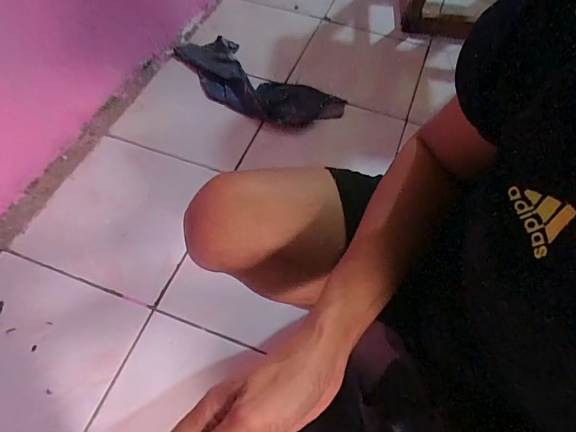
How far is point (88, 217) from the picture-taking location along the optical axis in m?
0.773

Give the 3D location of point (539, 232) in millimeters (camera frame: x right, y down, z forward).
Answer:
(132, 8, 214)

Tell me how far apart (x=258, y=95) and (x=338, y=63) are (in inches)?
14.09

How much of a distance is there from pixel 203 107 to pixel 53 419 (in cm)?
70.2

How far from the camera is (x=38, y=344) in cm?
64.1

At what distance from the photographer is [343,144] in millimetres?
1019

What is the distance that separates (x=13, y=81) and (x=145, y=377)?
62.8 centimetres

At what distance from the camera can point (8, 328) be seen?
65.0 centimetres

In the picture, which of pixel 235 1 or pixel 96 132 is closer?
pixel 96 132

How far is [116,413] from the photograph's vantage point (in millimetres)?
595

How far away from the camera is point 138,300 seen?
0.692 metres

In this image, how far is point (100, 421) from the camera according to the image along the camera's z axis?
58.6 centimetres

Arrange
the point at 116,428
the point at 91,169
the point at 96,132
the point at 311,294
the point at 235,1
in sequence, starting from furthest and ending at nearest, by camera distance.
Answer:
the point at 235,1 > the point at 96,132 > the point at 91,169 > the point at 116,428 > the point at 311,294

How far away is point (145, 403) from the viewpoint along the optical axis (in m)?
0.603

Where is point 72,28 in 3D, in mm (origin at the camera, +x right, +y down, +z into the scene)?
(-443, -384, 843)

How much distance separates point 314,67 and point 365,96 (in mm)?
272

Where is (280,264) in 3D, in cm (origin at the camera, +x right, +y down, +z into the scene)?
(-0.7, 4.5, 38.2)

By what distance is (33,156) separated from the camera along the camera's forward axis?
830 millimetres

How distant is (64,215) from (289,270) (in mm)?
563

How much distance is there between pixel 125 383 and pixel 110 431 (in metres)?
0.065

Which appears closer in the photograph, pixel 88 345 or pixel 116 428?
pixel 116 428

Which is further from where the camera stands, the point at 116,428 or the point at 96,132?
the point at 96,132

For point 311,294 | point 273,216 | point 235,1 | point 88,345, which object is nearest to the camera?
point 273,216
